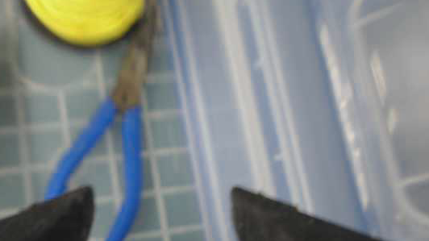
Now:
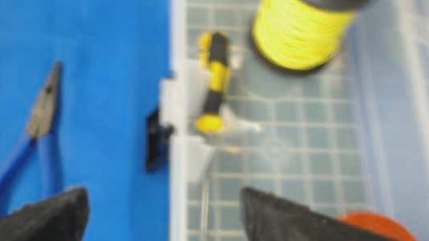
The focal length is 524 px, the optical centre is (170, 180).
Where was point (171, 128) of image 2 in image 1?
out of view
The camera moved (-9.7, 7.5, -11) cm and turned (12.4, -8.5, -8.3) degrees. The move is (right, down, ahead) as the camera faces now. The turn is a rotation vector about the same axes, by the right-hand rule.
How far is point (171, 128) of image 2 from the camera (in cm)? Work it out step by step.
Match in image 1: out of view, so can't triangulate
Depth by eye ≈ 32.3 cm
